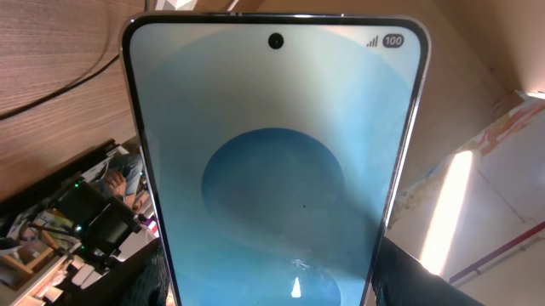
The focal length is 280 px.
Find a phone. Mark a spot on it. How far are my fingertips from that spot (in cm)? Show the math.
Where the fingertips would meet: pixel (270, 251), depth ~ 9.5 cm
Phone: pixel (275, 96), depth ~ 6.6 cm
Forward = object depth - fingertip depth = 6.6 - 9.5 = -2.9 cm
Right of the fingertips ~ 0.2 cm
Down from the fingertips ~ -4.7 cm
Total distance = sqrt(forward**2 + right**2 + down**2) = sqrt((-2.9)**2 + 0.2**2 + (-4.7)**2) = 5.5 cm
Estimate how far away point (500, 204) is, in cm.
233.3
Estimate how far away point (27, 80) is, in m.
0.239
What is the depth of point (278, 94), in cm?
6.6
